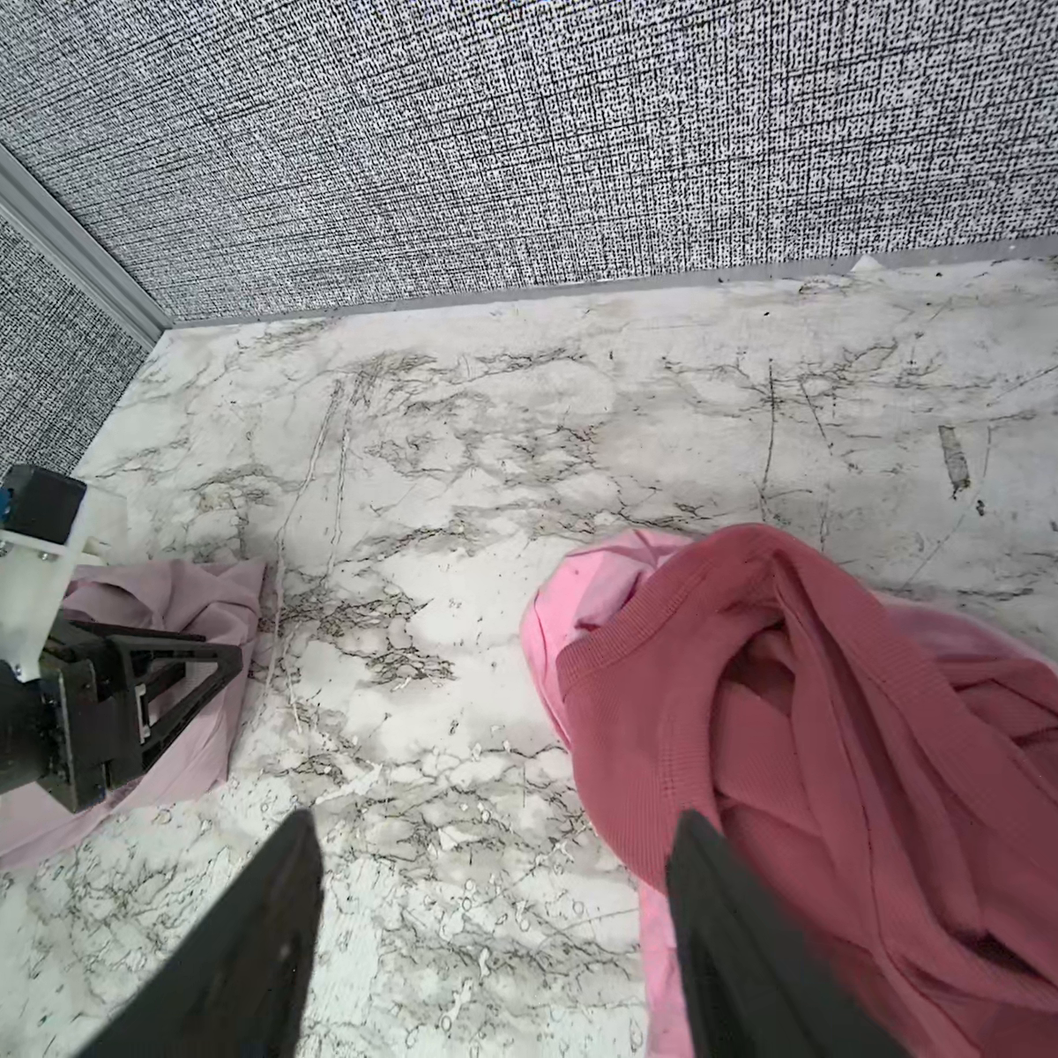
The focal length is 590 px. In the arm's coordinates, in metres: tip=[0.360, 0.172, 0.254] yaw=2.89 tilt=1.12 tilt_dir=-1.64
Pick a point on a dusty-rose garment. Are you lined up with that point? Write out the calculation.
Dusty-rose garment: pixel (1018, 916)
Spot straight below the gripper: (674, 922)
Gap right in the image ~ 0.103 m
Gap up in the image ~ -0.007 m
Image right, in the arm's axes = (cos(yaw), sin(yaw)) = (cos(2.89), sin(2.89)) = (-0.969, 0.249)
Image up, in the arm's axes = (-sin(yaw), cos(yaw)) = (-0.249, -0.969)
Move = gap right * image right + gap up * image up = 0.103 * (-0.969, 0.249) + (-0.007) * (-0.249, -0.969) = (-0.098, 0.032) m
New position = tip + move = (0.360, 0.172) + (-0.098, 0.032) = (0.262, 0.204) m
Distance to move = sqrt((-0.098)**2 + 0.032**2) = 0.103 m
Lined up (within 0.02 m)? 0.103 >= 0.02, so no
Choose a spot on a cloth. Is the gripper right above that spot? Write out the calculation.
Cloth: pixel (166, 597)
Spot straight below the gripper: (674, 922)
Gap right in the image ~ -0.322 m
Gap up in the image ~ 0.192 m
Image right, in the arm's axes = (cos(yaw), sin(yaw)) = (cos(2.89), sin(2.89)) = (-0.969, 0.249)
Image up, in the arm's axes = (-sin(yaw), cos(yaw)) = (-0.249, -0.969)
Move = gap right * image right + gap up * image up = -0.322 * (-0.969, 0.249) + 0.192 * (-0.249, -0.969) = (0.264, -0.266) m
New position = tip + move = (0.360, 0.172) + (0.264, -0.266) = (0.624, -0.094) m
Distance to move = sqrt(0.264**2 + (-0.266)**2) = 0.375 m
Lined up (within 0.02 m)? 0.375 >= 0.02, so no
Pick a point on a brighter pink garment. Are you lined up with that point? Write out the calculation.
Brighter pink garment: pixel (601, 575)
Spot straight below the gripper: (674, 922)
Gap right in the image ~ -0.007 m
Gap up in the image ~ 0.148 m
Image right, in the arm's axes = (cos(yaw), sin(yaw)) = (cos(2.89), sin(2.89)) = (-0.969, 0.249)
Image up, in the arm's axes = (-sin(yaw), cos(yaw)) = (-0.249, -0.969)
Move = gap right * image right + gap up * image up = -0.007 * (-0.969, 0.249) + 0.148 * (-0.249, -0.969) = (-0.030, -0.145) m
New position = tip + move = (0.360, 0.172) + (-0.030, -0.145) = (0.330, 0.027) m
Distance to move = sqrt((-0.030)**2 + (-0.145)**2) = 0.148 m
Lined up (within 0.02 m)? 0.148 >= 0.02, so no
